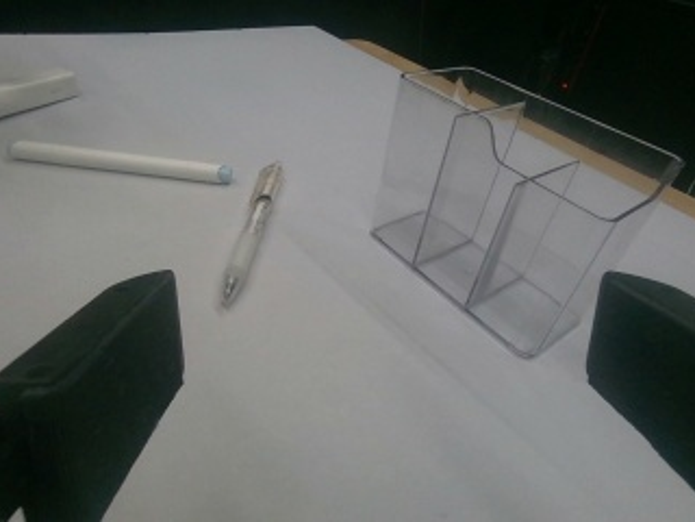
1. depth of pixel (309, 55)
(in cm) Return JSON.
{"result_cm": 59.6}
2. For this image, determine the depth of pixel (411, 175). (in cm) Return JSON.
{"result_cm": 26.1}
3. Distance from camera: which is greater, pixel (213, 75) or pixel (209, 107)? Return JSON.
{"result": "pixel (213, 75)"}
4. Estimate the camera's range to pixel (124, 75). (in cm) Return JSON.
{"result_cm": 45.0}
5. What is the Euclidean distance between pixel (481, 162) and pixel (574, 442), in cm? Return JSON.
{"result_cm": 13.1}
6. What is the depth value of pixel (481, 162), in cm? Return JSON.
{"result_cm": 22.2}
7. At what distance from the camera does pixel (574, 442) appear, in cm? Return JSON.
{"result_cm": 20.7}
